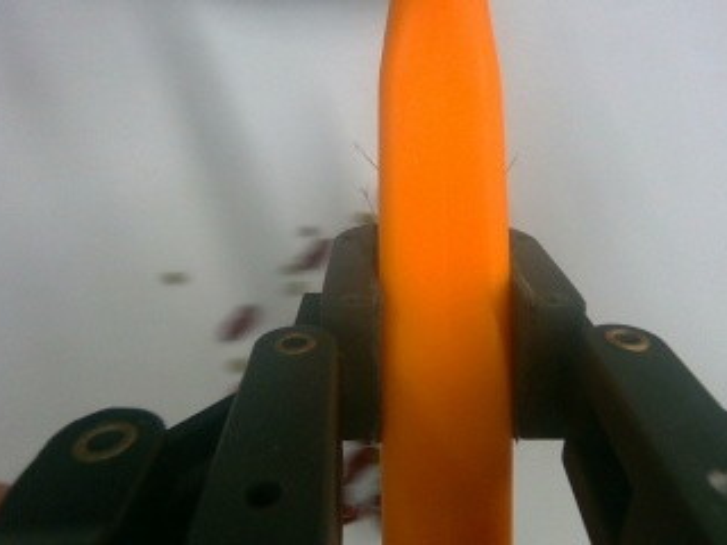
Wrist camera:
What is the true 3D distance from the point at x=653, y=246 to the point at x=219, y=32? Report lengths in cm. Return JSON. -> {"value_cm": 21.3}
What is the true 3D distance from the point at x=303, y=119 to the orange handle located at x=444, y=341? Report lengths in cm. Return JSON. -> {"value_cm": 15.9}
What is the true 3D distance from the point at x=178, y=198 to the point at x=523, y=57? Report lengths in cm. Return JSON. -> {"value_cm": 16.8}
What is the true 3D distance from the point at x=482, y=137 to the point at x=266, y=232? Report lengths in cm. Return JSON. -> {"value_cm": 13.5}
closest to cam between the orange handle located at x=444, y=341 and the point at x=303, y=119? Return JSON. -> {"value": "orange handle located at x=444, y=341"}
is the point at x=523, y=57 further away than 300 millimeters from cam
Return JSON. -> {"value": false}
